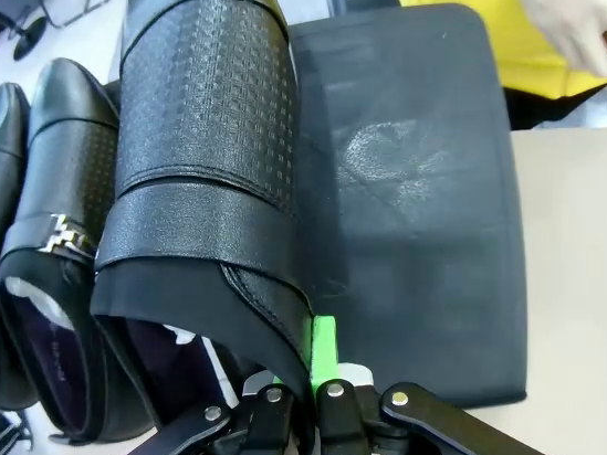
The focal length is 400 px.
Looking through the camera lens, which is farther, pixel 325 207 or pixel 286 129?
pixel 325 207

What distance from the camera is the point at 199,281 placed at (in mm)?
100

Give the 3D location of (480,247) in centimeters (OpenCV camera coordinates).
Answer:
(10.1, 1.2, 21.5)

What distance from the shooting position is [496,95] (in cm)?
20.8

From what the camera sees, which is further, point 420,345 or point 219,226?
point 420,345

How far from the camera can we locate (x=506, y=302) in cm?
21.2

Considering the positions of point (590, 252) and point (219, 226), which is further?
point (590, 252)

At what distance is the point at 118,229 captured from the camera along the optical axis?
104 mm

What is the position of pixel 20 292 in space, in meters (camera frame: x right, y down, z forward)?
(-0.174, 0.039, 0.202)

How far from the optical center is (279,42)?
13.9 cm

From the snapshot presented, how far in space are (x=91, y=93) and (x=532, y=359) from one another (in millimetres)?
383

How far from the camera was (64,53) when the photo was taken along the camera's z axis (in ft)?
6.18

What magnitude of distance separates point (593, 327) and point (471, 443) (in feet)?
0.86

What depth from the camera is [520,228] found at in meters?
0.21

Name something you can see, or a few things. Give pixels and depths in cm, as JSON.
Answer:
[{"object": "black stand", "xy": [419, 213], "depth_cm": 22.3}, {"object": "textured black shoe", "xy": [209, 170], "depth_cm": 11.0}]

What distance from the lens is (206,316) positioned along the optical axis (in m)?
0.10

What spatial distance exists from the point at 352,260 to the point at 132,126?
0.15m

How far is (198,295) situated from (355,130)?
0.16 meters
